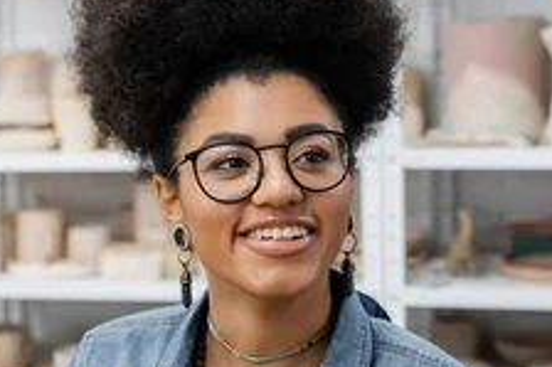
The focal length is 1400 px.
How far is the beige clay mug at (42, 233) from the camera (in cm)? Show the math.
Edge pixels: (39, 208), (39, 265)
Real span ≈ 14.2 cm
Apparent span = 265 - 208 = 57 px
Distance from the camera = focal length × real span / apparent span = 1400 × 14.2 / 57 = 348.8 cm
